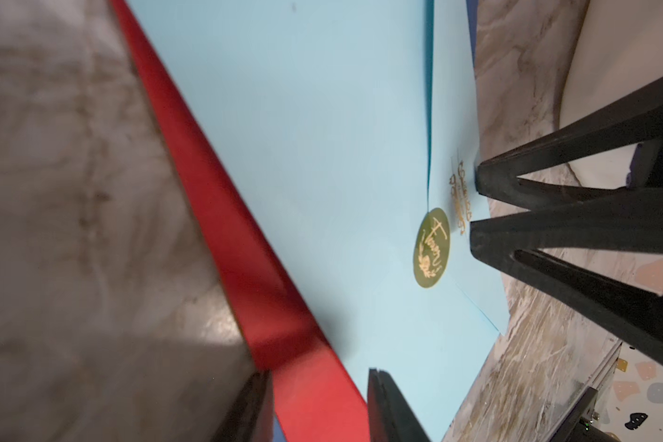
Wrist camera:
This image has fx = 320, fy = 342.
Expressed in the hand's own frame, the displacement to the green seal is 5 cm to the right, 1 cm up and 5 cm forward.
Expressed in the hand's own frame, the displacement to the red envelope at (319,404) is 0 cm to the left, 2 cm down and 1 cm forward.
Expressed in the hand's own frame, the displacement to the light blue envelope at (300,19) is 1 cm to the left, 9 cm up and 3 cm forward.
